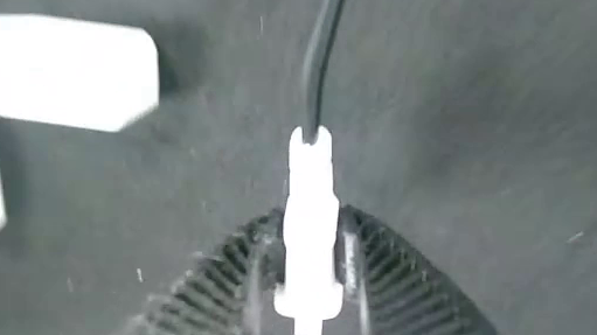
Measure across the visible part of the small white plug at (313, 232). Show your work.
Physical size ≈ 1.2 cm
Endpoints: (283, 232), (335, 232)
Size in pixels = 335 - 283 = 52 px
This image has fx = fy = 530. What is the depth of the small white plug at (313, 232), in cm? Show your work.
Distance = focal length * physical size / size in pixels = 530 * 1.2 / 52 = 12.2 cm
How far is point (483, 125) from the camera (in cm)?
16.8
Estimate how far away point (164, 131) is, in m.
0.170
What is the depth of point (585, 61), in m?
0.160
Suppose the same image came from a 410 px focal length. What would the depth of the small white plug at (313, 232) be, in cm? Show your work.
Distance = focal length * physical size / size in pixels = 410 * 1.2 / 52 = 9.5 cm
